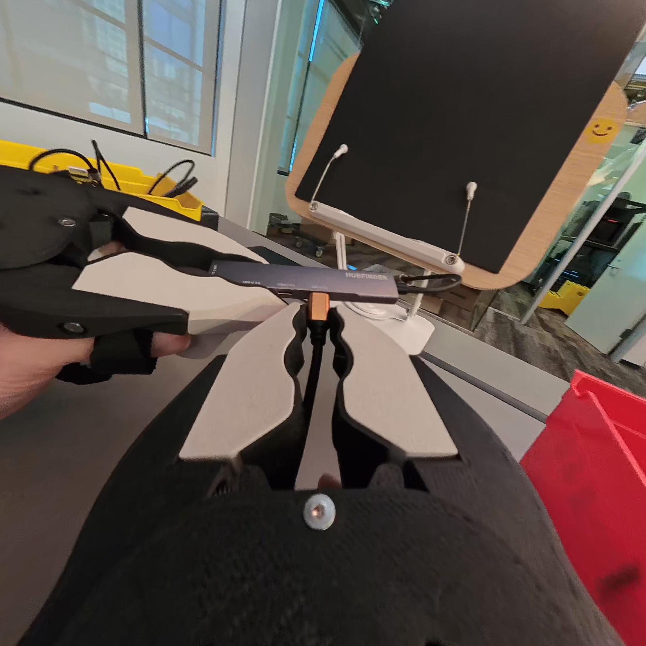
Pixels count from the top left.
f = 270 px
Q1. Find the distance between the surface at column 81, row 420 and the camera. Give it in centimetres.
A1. ~18.1 cm.

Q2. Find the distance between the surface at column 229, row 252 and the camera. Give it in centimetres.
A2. ~15.5 cm.

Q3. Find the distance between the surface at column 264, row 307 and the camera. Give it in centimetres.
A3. ~14.1 cm.

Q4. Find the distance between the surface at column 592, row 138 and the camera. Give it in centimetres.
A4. ~27.1 cm.

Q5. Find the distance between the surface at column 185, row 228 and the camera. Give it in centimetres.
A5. ~15.3 cm.

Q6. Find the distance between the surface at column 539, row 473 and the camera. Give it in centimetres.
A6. ~21.2 cm.

